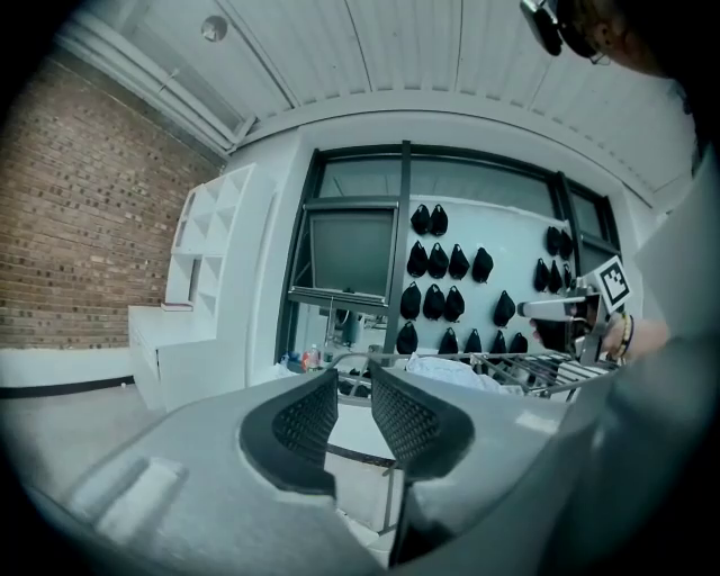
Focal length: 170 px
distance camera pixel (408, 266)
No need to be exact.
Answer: Around 1.3 m
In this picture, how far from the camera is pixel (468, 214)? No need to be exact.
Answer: Around 1.2 m
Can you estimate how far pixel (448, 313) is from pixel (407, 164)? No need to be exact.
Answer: Around 1.3 m
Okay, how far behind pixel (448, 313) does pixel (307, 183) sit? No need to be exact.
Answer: Around 0.4 m
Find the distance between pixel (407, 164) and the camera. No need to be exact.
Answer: Around 1.3 m
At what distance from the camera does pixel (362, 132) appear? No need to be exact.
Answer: Around 1.3 m
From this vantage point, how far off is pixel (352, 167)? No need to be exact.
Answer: Around 1.6 m
